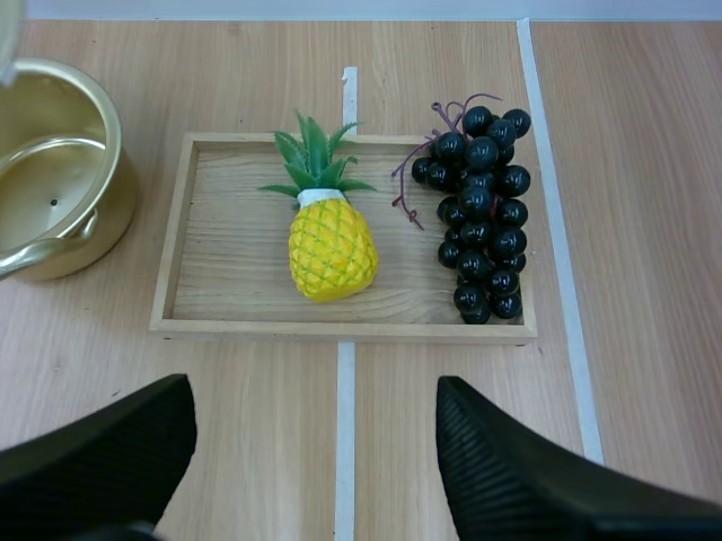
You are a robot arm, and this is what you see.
Relative to the camera, the toy pineapple @ (329, 249) sits at a depth of 26.6 cm.
Going straight from the wooden tray @ (227, 283) to the toy pineapple @ (329, 249) covers 9.8 cm.
The scene depth at the wooden tray @ (227, 283) is 31.9 cm.
A string stretched from the surface at (276, 163) to the surface at (382, 307) would measure 14.6 cm.
The camera is separated from the surface at (71, 388) by 30.2 cm.
As the crow flies, the surface at (173, 134) to the surface at (160, 498) is 34.4 cm.
The camera sees the surface at (672, 177) at a depth of 35.6 cm.
